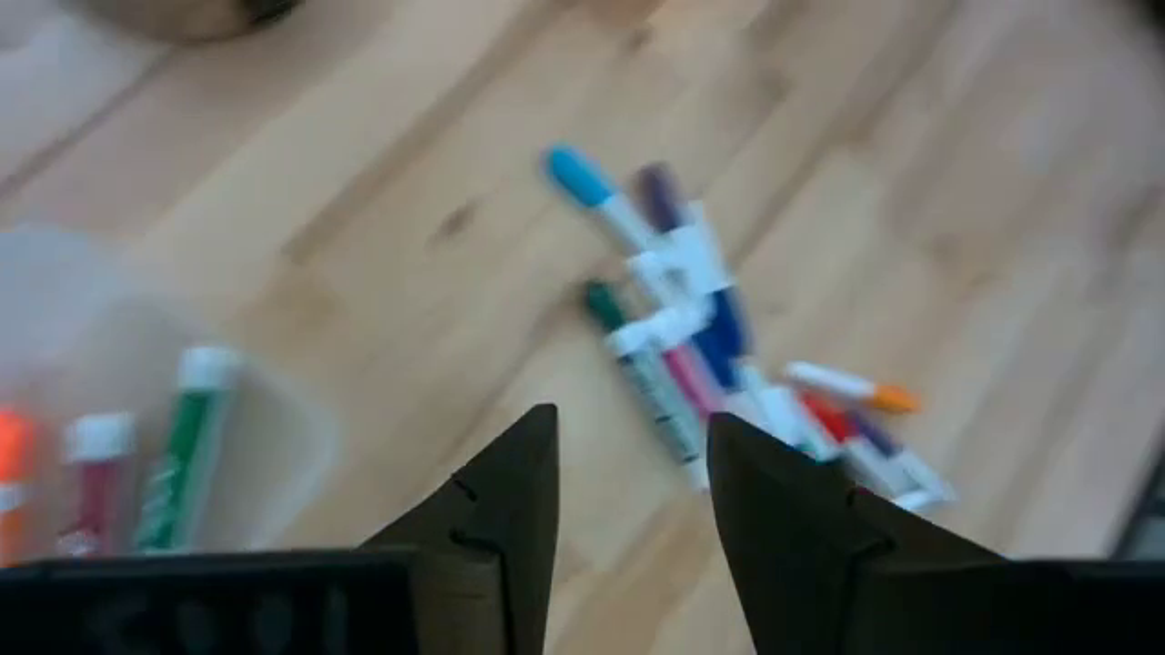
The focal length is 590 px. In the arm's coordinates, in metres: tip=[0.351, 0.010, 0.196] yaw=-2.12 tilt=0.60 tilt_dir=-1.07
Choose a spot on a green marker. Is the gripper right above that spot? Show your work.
Green marker: pixel (208, 370)
Spot straight below the gripper: (488, 432)
Gap right in the picture ~ -0.118 m
Gap up in the picture ~ 0.025 m
Picture right, in the arm's axes = (cos(yaw), sin(yaw)) = (cos(-2.12), sin(-2.12)) = (-0.522, -0.853)
Picture up, in the arm's axes = (-sin(yaw), cos(yaw)) = (0.853, -0.522)
Move = gap right * picture right + gap up * picture up = -0.118 * (-0.522, -0.853) + 0.025 * (0.853, -0.522) = (0.083, 0.088) m
Target = tip + move = (0.351, 0.010) + (0.083, 0.088) = (0.434, 0.098) m
Length of the move = sqrt(0.083**2 + 0.088**2) = 0.121 m
Lined up (within 0.02 m)? 0.121 >= 0.02, so no
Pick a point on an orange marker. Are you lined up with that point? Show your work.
Orange marker: pixel (13, 424)
Spot straight below the gripper: (488, 432)
Gap right in the picture ~ -0.183 m
Gap up in the picture ~ 0.002 m
Picture right, in the arm's axes = (cos(yaw), sin(yaw)) = (cos(-2.12), sin(-2.12)) = (-0.522, -0.853)
Picture up, in the arm's axes = (-sin(yaw), cos(yaw)) = (0.853, -0.522)
Move = gap right * picture right + gap up * picture up = -0.183 * (-0.522, -0.853) + 0.002 * (0.853, -0.522) = (0.097, 0.155) m
Target = tip + move = (0.351, 0.010) + (0.097, 0.155) = (0.448, 0.165) m
Length of the move = sqrt(0.097**2 + 0.155**2) = 0.183 m
Lined up (within 0.02 m)? 0.183 >= 0.02, so no
